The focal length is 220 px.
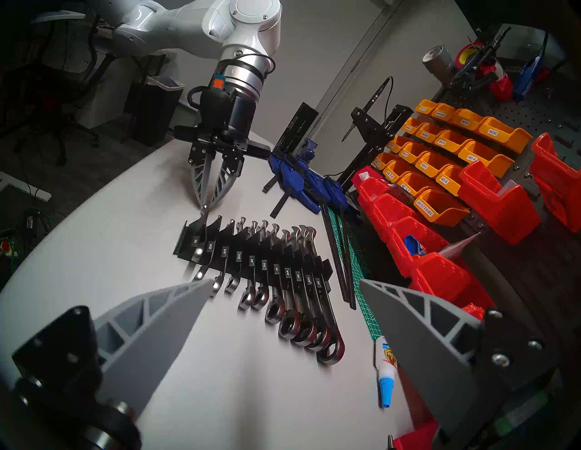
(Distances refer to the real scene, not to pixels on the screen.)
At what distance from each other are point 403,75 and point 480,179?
164.1cm

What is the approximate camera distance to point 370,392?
251mm

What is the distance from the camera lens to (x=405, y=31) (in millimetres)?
1513

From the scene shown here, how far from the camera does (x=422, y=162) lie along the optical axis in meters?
0.56

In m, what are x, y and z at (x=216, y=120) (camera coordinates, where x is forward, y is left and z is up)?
(0.272, 0.090, 0.131)

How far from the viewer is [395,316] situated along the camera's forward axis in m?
0.08

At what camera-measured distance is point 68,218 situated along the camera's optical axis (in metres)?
0.20

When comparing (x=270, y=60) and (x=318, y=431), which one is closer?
(x=318, y=431)

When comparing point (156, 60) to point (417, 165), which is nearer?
point (417, 165)

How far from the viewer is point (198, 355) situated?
0.604 feet

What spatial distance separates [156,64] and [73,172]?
1230mm

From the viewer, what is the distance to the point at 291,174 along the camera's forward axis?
22.67 inches

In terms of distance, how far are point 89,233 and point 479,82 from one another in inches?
29.92

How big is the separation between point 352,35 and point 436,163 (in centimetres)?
203.5

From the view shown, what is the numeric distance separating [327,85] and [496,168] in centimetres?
209.4

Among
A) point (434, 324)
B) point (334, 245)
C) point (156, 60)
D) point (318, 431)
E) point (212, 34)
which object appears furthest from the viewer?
point (156, 60)

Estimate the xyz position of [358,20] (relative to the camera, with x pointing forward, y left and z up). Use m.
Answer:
(1.724, -0.669, 1.881)

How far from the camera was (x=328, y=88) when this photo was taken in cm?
208.9

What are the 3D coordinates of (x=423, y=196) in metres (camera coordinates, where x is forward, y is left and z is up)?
(0.516, -0.335, 0.064)

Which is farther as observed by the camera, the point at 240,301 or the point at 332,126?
the point at 332,126

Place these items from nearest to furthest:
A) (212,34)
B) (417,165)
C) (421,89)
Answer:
(212,34) → (417,165) → (421,89)

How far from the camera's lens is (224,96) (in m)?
0.25

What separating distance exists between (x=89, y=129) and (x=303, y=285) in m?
2.18
